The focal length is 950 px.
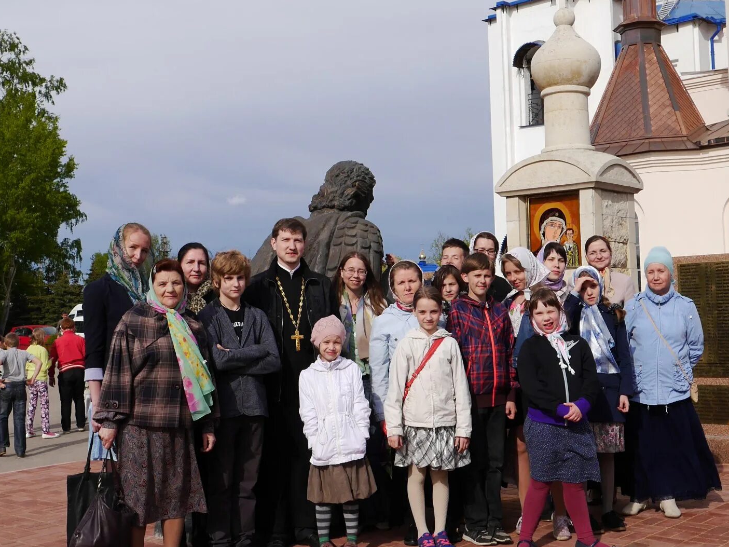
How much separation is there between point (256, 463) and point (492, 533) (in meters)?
1.53

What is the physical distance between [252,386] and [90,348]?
943 millimetres

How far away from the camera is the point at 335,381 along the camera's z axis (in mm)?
5601

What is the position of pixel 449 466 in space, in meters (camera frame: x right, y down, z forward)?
(0.50, 1.13, 5.56)

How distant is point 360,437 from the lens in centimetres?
557

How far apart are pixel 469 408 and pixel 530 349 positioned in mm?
501

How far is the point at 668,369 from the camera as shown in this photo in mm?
6648

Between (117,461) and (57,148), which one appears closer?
(117,461)

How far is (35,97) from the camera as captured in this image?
4275cm

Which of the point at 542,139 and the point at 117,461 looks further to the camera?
the point at 542,139

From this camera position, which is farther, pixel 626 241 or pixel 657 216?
pixel 657 216

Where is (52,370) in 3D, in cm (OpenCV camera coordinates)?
(-585, 181, 1788)

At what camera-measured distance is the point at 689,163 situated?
26585 millimetres

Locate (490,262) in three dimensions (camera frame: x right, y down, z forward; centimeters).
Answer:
(82, -7, 617)

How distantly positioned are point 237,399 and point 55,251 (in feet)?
133

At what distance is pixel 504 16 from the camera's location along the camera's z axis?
1708 inches

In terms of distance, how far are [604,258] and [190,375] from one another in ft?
10.4

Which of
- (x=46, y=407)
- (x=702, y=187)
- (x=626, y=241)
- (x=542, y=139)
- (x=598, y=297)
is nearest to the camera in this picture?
(x=598, y=297)

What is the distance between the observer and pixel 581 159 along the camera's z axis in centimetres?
932

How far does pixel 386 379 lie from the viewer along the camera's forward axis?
5.92 meters

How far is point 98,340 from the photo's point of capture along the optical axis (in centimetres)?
532

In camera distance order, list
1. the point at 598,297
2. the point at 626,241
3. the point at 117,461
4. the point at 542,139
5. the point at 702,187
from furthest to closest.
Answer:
the point at 542,139, the point at 702,187, the point at 626,241, the point at 598,297, the point at 117,461

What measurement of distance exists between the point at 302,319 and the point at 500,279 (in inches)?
62.5
